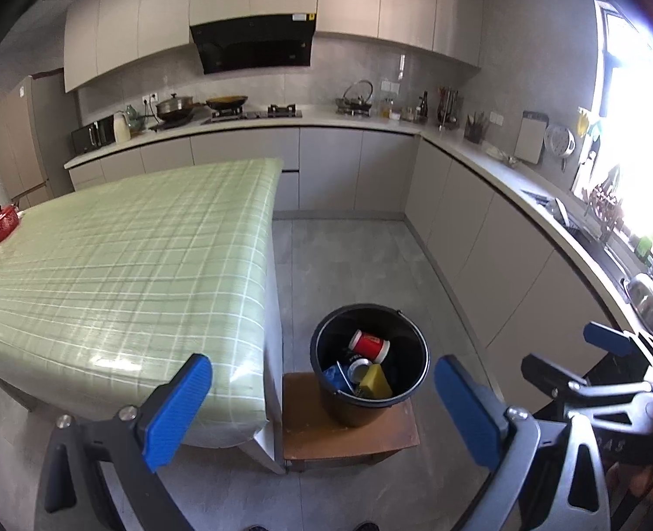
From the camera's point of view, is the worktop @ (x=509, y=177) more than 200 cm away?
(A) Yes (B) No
B
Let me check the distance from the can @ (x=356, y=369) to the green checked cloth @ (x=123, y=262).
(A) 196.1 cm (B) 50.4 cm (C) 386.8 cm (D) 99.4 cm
B
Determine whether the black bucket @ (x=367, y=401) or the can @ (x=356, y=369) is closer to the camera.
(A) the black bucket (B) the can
A
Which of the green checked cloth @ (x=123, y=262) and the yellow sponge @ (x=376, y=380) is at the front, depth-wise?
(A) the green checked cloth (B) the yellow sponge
A
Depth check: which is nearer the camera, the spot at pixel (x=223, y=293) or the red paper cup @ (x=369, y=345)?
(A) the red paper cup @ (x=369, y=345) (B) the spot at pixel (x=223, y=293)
B
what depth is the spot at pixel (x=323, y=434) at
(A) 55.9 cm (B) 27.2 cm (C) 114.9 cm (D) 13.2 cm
A
